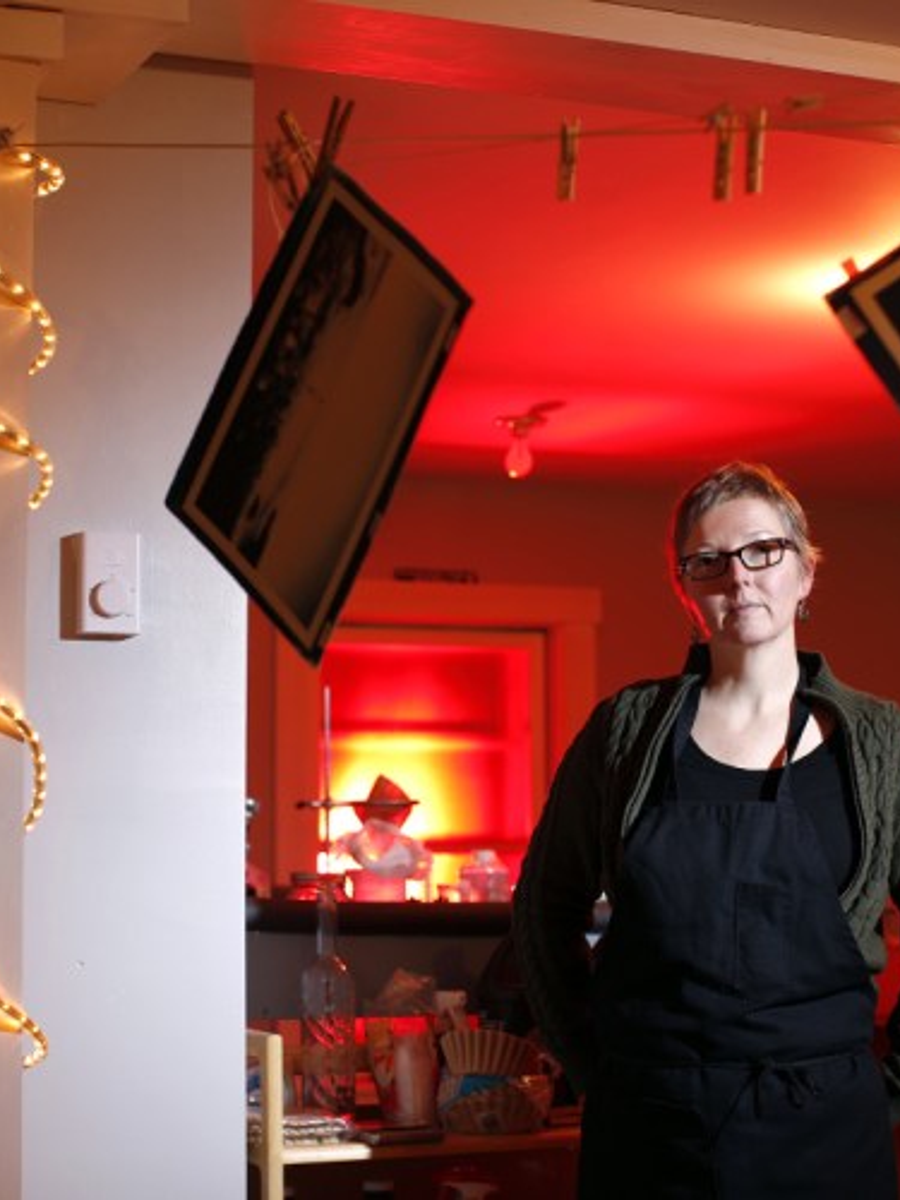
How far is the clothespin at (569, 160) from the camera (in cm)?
197.9
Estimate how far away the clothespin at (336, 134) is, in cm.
214.1
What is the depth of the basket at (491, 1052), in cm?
331.2
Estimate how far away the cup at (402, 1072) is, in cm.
327.3
